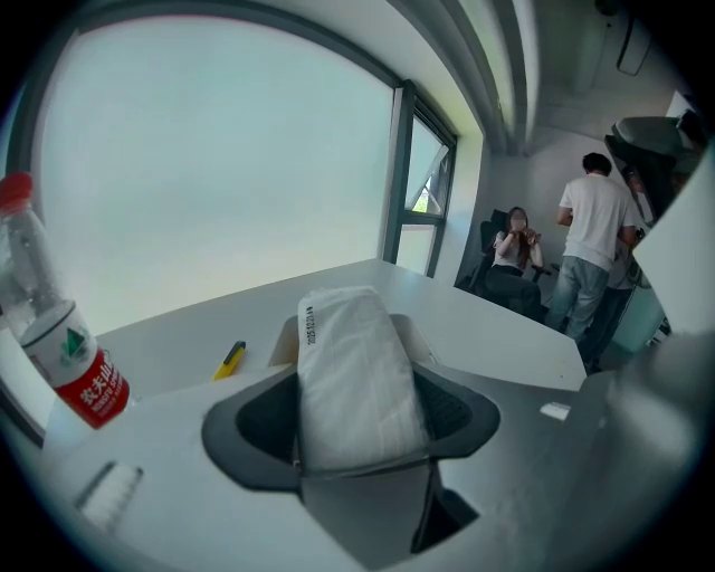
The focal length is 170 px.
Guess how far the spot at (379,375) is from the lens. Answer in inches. 2.6 in
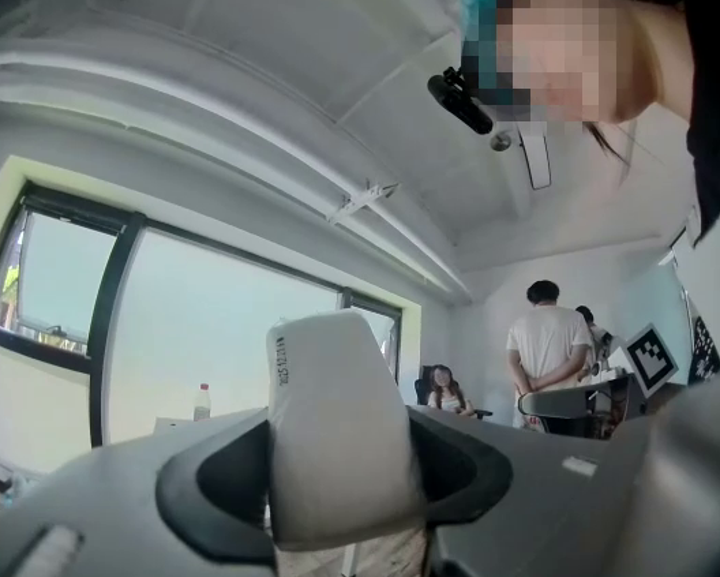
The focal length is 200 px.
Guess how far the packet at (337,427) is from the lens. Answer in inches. 2.8 in
